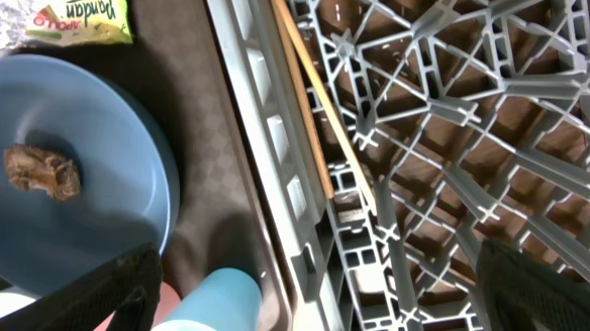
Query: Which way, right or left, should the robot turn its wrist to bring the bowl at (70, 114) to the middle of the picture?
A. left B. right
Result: A
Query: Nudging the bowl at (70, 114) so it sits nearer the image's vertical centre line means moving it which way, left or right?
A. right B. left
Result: A
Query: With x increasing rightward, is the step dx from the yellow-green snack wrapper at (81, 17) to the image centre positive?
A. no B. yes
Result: B
